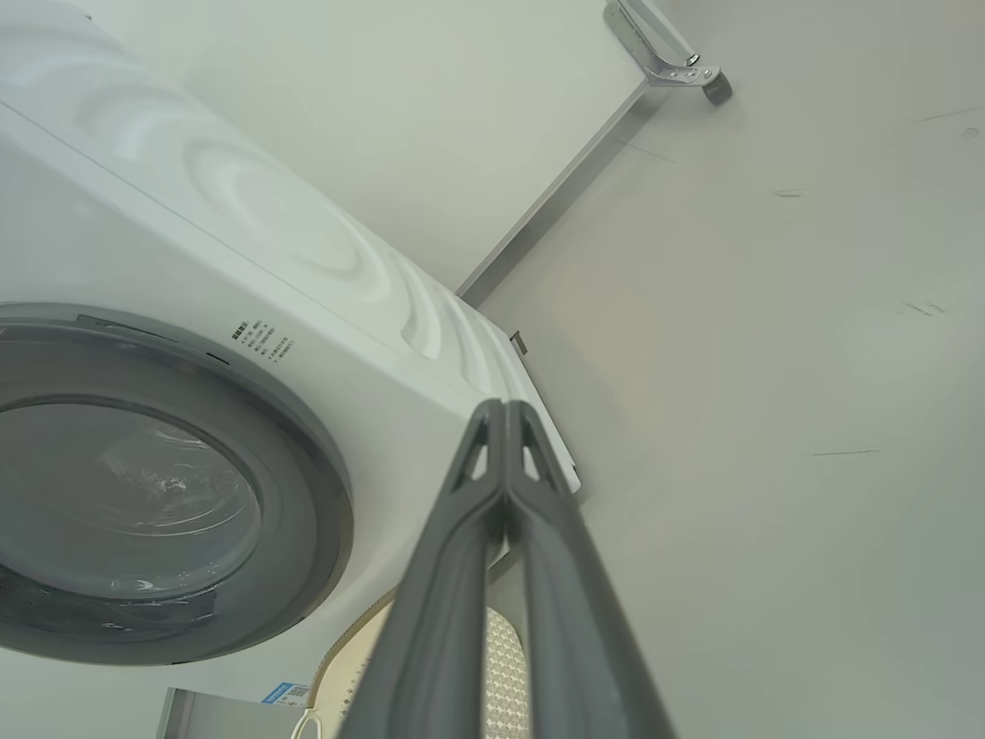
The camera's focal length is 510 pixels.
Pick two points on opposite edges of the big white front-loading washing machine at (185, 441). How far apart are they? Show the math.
True span ≈ 74.3 cm
Opposite edges: (185, 94), (185, 687)
Span in pixels = 687 - 94 = 593 px
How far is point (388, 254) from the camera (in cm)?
76.2
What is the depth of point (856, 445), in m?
0.446
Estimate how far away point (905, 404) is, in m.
0.434
